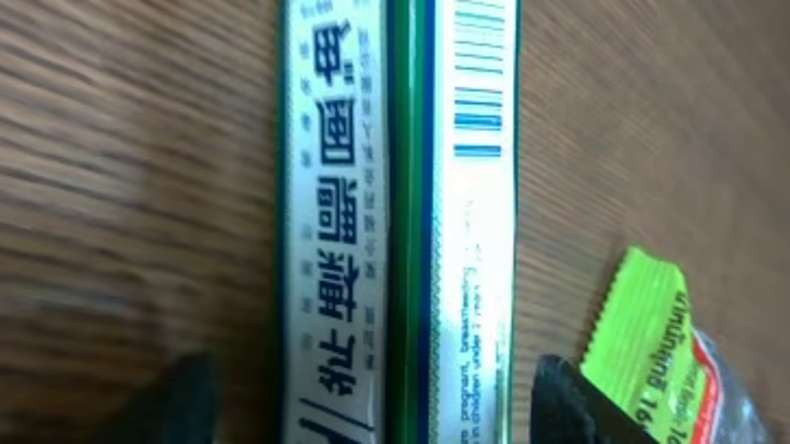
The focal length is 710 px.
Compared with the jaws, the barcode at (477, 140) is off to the right.
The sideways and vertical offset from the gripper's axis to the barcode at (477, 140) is 1.4 centimeters to the right and 3.2 centimeters up.
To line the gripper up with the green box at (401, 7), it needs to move 0.4 centimeters to the right.
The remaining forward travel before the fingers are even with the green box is 1.4 centimeters.
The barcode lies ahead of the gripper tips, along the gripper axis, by 1.1 centimeters.
